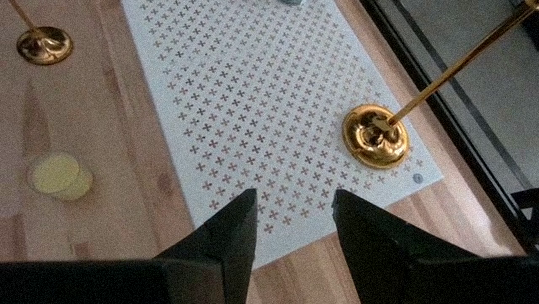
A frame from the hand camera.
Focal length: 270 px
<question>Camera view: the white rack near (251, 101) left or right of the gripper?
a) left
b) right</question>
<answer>a</answer>
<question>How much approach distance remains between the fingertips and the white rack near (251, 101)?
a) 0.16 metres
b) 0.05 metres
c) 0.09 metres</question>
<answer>a</answer>
